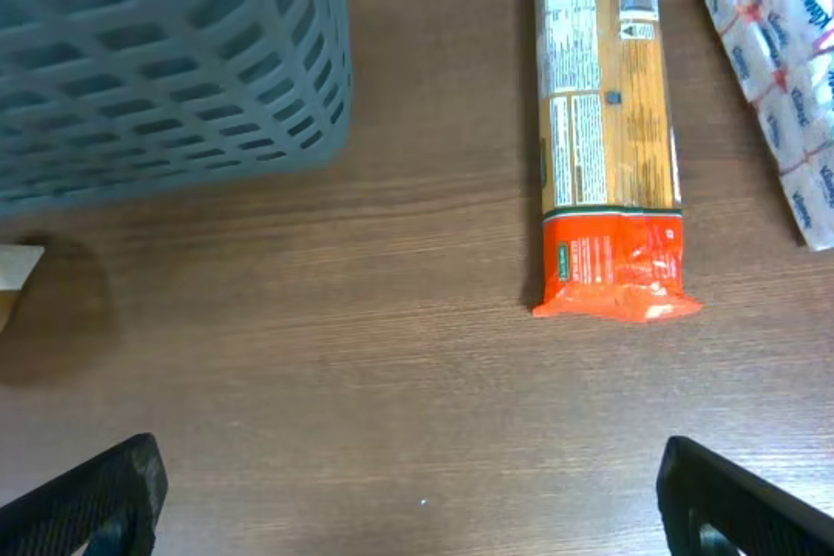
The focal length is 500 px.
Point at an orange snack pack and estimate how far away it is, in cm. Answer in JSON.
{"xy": [613, 233], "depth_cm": 30.7}
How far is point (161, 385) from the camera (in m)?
0.365
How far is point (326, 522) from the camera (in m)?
0.334
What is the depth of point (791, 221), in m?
0.328
